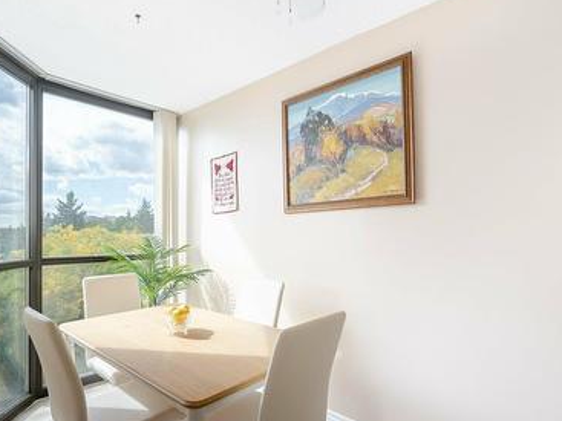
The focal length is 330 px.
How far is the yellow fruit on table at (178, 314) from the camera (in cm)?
175.2
